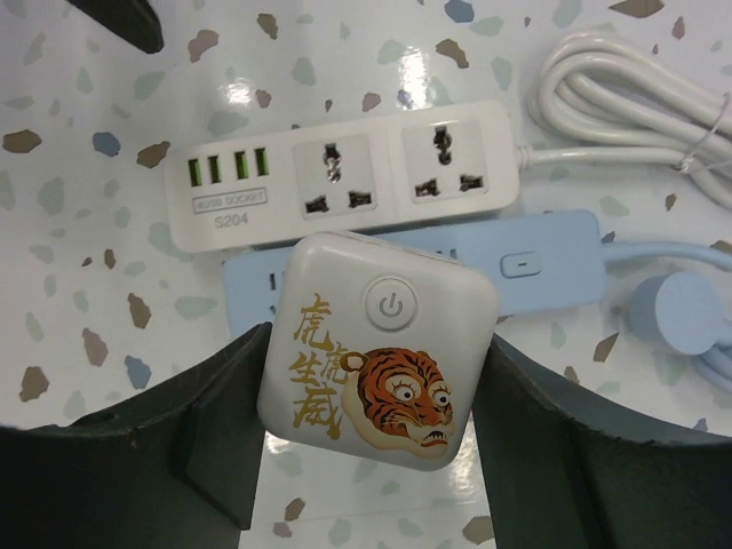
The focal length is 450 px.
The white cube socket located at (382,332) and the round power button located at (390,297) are 9 mm apart.
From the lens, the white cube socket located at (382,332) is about 114 mm away.
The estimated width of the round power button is 12 mm.
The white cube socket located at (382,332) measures 55 mm across.
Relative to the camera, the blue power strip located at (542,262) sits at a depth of 202 mm.
